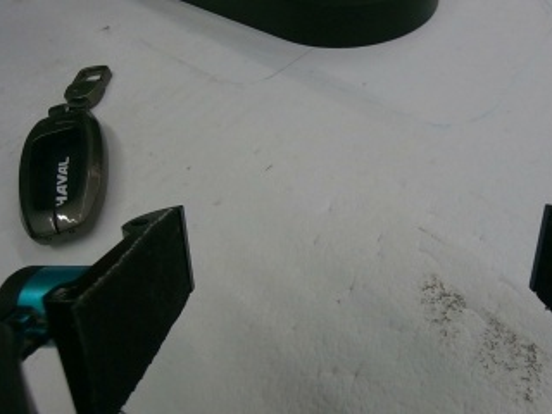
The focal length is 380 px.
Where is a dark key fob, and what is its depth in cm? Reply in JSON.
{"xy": [62, 169], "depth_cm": 18.5}
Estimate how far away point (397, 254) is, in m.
0.163
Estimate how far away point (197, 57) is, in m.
0.269
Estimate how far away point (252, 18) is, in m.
0.283
